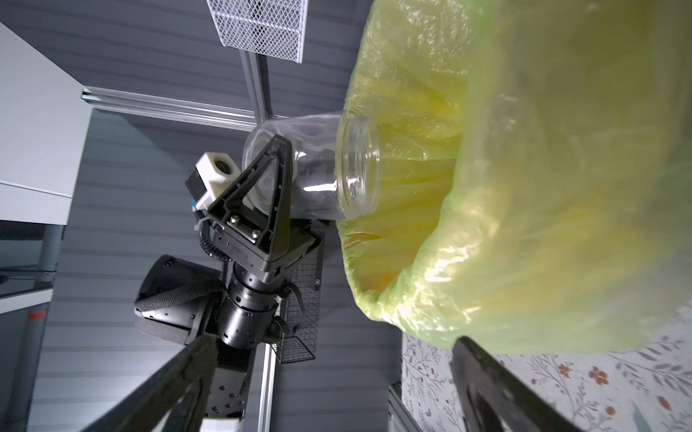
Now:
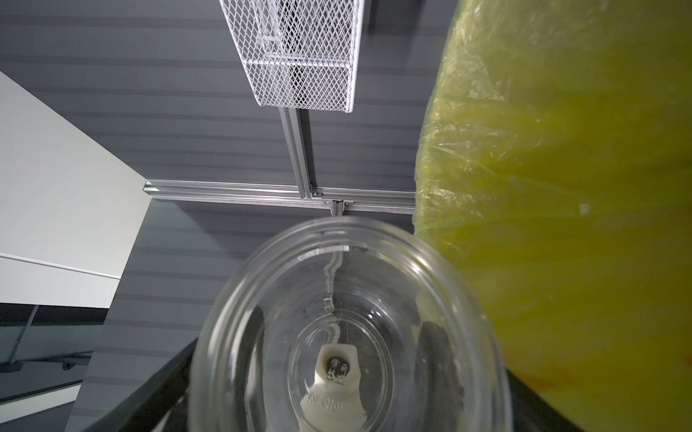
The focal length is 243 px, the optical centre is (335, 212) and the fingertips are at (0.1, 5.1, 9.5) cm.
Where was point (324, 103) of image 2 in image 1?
[278, 54]
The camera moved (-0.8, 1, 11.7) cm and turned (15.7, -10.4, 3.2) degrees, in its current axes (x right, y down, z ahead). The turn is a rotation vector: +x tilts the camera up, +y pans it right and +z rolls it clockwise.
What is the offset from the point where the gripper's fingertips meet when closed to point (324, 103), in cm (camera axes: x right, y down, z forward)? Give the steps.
Match in image 1: (278, 54)
Lens distortion: small, but non-square pixels can throw off triangulation
Estimated depth ~ 26.2 cm
Right of the camera ~ -1.2 cm
Down from the camera ~ -10.9 cm
From the fingertips = (right, down, depth) - fingertips = (-1.2, -10.9, 26.2) - (0.1, 5.1, 9.5) = (-1.3, -16.0, 16.7) cm
Would the fingertips close on that exact spot? no
